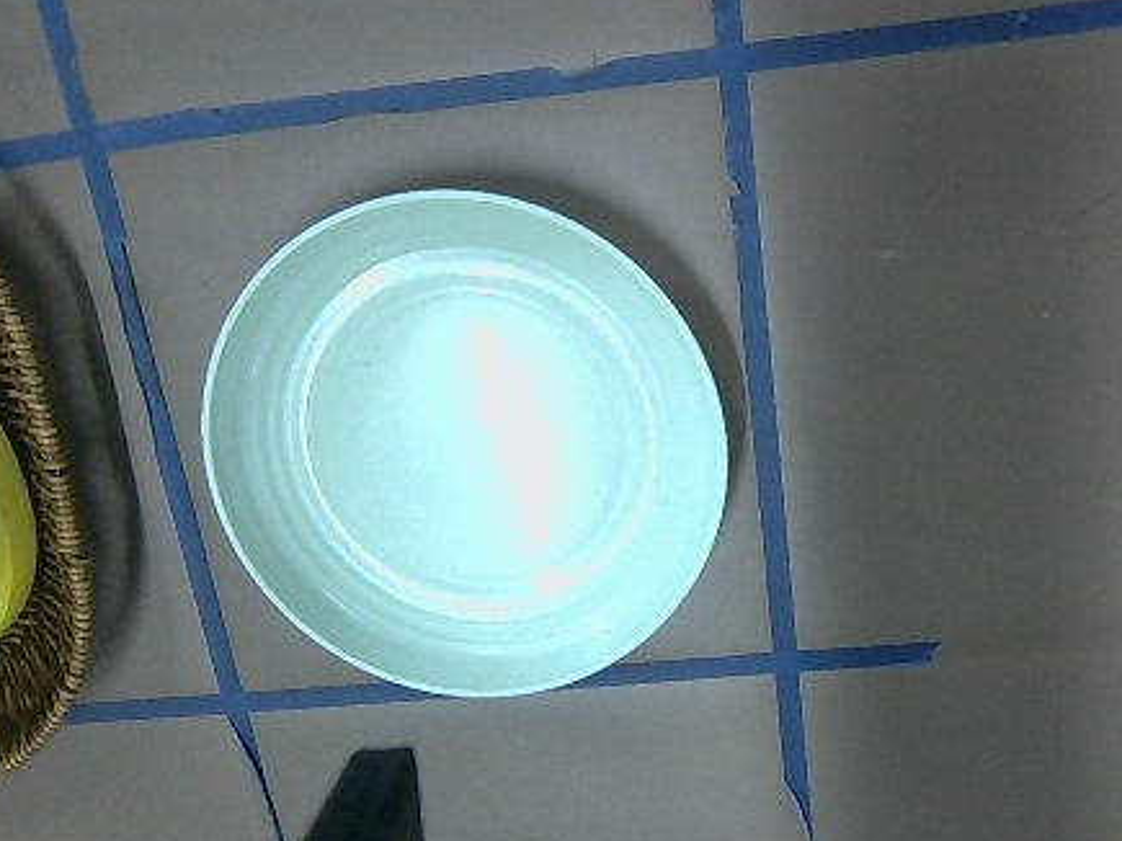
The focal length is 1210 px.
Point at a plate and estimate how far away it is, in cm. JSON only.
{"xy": [462, 424], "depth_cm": 46.2}
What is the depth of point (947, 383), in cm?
45.4
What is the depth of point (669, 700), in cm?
50.5
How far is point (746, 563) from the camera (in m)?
0.48
